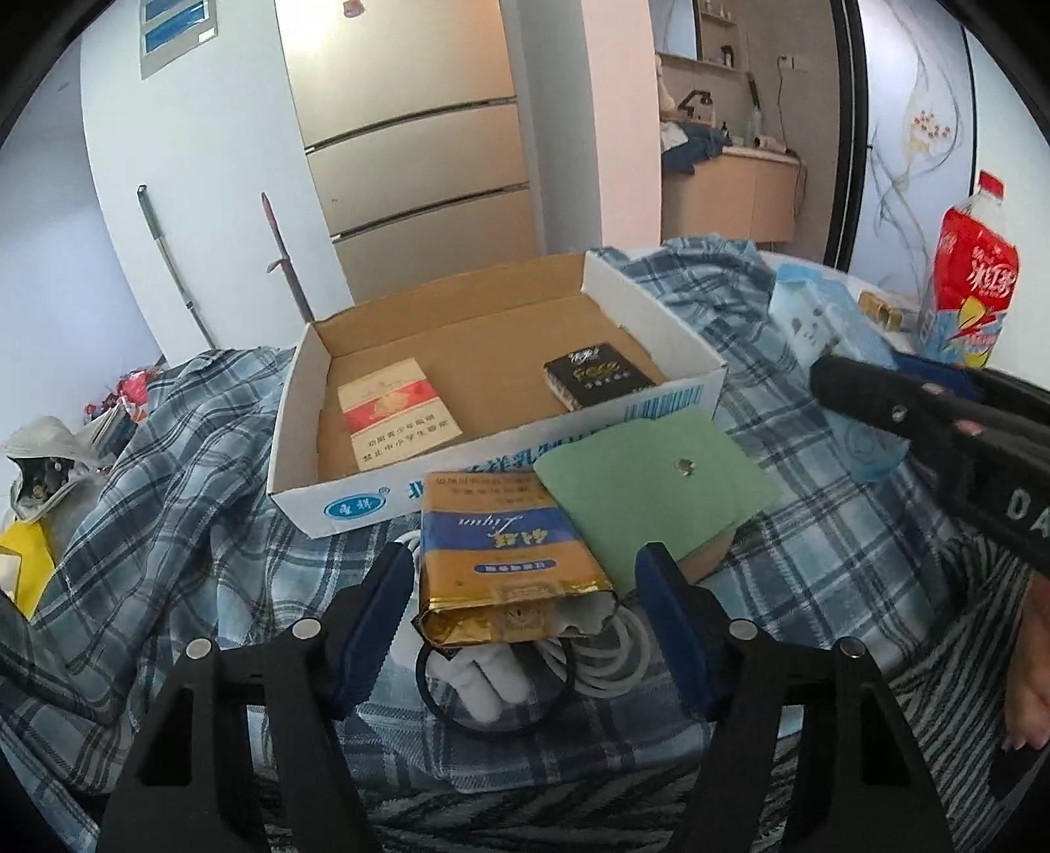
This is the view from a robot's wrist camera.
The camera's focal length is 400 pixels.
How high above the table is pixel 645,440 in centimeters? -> 2.4 centimetres.
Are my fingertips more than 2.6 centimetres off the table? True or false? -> True.
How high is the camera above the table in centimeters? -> 15.7 centimetres.
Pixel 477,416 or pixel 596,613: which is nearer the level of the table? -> Pixel 477,416.
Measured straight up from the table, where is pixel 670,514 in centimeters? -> 2.3 centimetres.
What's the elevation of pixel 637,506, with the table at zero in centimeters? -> 2.4 centimetres.
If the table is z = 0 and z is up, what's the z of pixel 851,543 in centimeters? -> 0.0 centimetres.
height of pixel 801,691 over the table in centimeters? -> 8.0 centimetres.
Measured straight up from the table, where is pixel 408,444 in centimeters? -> 2.2 centimetres.
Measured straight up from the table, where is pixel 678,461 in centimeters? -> 2.3 centimetres.
